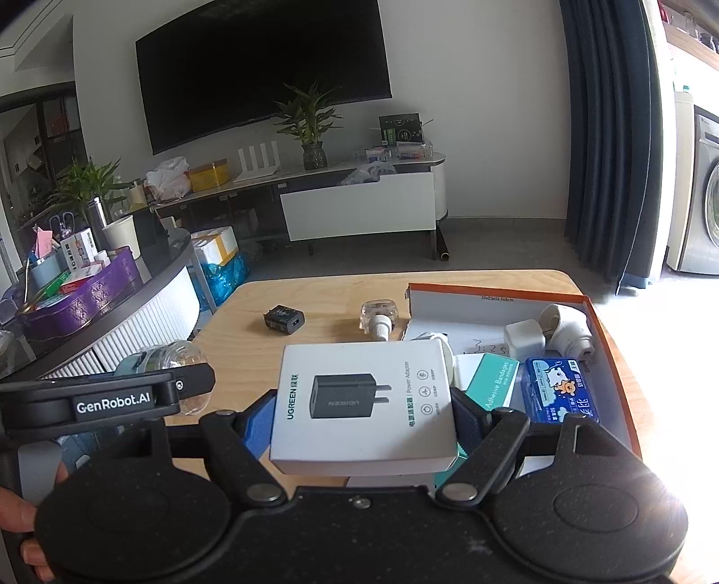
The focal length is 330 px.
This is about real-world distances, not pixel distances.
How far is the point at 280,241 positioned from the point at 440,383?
1.77m

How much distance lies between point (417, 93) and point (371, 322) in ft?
4.57

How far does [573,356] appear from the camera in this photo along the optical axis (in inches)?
11.29

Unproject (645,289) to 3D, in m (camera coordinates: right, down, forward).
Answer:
(1.175, -0.105, 1.012)

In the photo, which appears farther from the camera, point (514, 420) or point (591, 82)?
point (591, 82)

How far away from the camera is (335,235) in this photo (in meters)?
1.30

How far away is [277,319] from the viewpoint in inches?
17.13

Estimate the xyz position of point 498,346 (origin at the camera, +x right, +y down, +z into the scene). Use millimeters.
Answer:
(153, 35, 352)

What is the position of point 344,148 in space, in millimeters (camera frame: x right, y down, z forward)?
(-81, -810, 1492)

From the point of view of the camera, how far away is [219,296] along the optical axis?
131.4cm

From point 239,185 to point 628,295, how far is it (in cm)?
173.7

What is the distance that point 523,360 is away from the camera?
316 mm

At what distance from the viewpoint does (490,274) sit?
1.645 ft

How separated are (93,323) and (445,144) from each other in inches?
60.77

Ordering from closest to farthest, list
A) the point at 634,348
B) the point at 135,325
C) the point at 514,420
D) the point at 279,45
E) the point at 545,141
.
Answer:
the point at 514,420 → the point at 135,325 → the point at 634,348 → the point at 279,45 → the point at 545,141

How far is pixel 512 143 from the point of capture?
134.7cm

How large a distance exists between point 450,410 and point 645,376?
1.00 meters

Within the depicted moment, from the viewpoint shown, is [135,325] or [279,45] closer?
[135,325]

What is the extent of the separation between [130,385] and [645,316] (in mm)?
1368

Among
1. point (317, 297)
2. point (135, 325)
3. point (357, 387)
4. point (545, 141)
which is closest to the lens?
point (357, 387)

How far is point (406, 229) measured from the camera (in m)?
1.26

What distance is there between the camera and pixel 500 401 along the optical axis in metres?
0.21

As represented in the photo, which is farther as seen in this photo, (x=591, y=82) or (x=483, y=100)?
(x=483, y=100)
